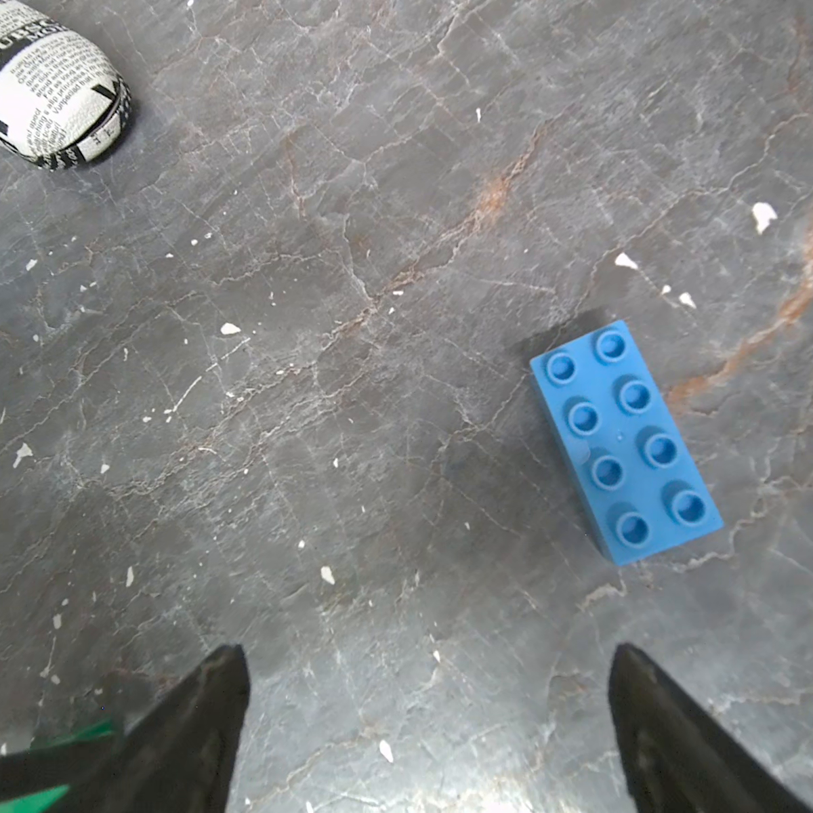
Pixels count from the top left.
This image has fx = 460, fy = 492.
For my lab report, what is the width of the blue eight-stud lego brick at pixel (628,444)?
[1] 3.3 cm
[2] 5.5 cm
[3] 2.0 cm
[1] 3.3 cm
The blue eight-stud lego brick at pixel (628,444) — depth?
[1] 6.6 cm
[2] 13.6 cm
[2] 13.6 cm
